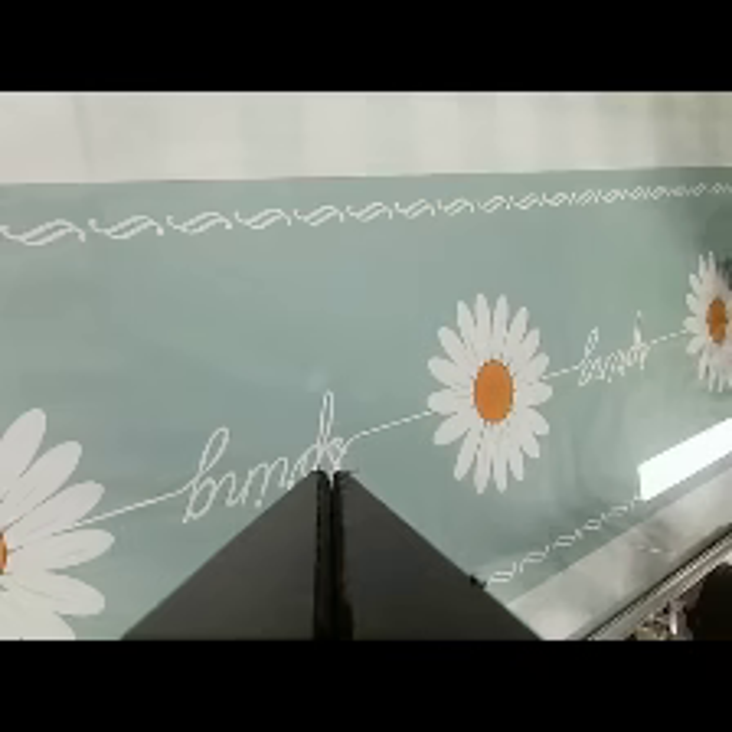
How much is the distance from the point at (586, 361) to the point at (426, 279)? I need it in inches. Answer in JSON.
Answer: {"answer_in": 6.4}
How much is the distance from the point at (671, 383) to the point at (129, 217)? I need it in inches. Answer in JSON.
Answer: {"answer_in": 18.0}
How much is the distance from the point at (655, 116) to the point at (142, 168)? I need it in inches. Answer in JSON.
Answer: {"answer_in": 17.3}
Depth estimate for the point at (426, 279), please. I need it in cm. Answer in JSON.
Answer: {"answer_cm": 43.5}
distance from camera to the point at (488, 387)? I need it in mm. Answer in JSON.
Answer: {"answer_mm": 469}
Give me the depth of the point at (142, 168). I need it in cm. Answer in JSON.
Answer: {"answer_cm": 32.5}
